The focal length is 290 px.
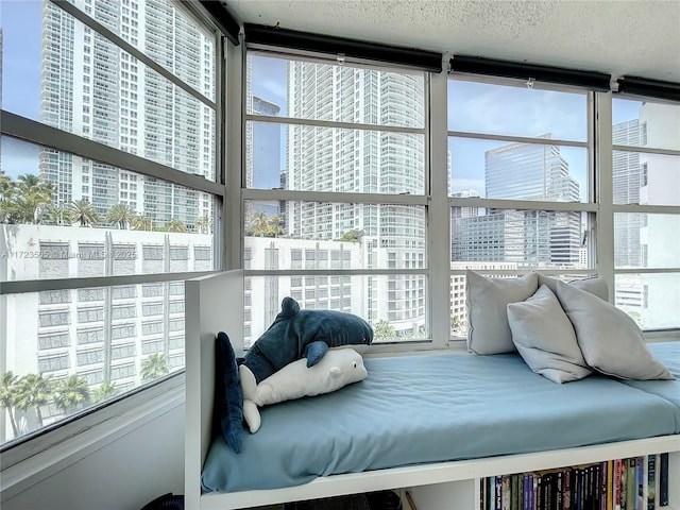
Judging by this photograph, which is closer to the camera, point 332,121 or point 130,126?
point 130,126

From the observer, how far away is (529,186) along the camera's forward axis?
6.36ft

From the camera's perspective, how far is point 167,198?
1.21 m

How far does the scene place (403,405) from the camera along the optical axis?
105cm

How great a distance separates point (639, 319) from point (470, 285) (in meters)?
1.51

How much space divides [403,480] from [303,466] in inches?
12.4

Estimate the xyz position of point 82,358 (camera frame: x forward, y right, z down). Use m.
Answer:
(0.88, -0.79, 0.32)

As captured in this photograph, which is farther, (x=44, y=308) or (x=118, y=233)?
(x=118, y=233)

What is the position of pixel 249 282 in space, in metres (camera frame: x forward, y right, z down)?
(1.63, -0.52, 0.15)

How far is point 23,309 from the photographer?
0.74m

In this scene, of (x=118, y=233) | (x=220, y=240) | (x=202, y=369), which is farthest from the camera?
(x=220, y=240)

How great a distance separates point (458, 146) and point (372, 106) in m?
0.62

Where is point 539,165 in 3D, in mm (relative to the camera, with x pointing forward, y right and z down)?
(1956, 1358, -612)

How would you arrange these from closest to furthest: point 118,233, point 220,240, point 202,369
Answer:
point 202,369 → point 118,233 → point 220,240

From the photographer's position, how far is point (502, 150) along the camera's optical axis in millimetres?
1925

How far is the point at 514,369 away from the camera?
4.58 feet

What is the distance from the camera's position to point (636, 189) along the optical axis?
2090 mm

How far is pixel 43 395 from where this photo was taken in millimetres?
791

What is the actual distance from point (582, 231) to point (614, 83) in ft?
3.33

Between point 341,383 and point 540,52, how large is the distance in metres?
2.22

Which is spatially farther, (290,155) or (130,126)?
(290,155)

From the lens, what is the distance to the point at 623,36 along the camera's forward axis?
1613mm

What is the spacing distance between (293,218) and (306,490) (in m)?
1.25
